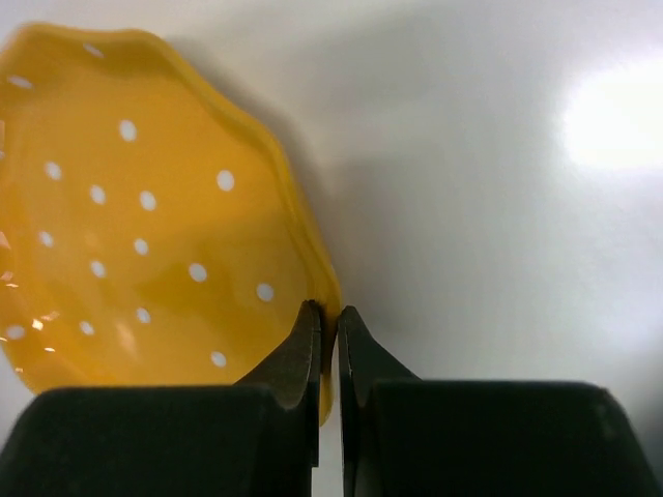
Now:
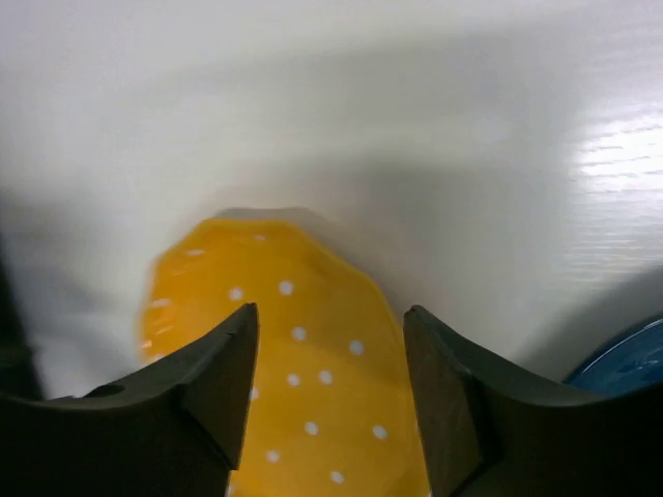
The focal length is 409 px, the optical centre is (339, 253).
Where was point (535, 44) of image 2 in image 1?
out of view
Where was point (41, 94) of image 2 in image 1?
out of view
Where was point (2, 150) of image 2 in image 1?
out of view
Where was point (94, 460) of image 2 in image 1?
on the gripper
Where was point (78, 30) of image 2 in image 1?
out of view
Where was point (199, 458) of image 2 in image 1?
on the gripper
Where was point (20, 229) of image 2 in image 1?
out of view
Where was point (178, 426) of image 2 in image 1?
on the gripper
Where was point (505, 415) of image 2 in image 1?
on the gripper
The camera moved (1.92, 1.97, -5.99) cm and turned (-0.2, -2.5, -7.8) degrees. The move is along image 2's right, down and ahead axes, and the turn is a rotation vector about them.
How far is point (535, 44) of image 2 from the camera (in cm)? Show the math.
Match in image 1: out of view, so can't triangulate
Estimated depth ≈ 15.1 cm
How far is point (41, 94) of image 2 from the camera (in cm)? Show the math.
Match in image 1: out of view, so can't triangulate
Estimated depth ≈ 27.1 cm
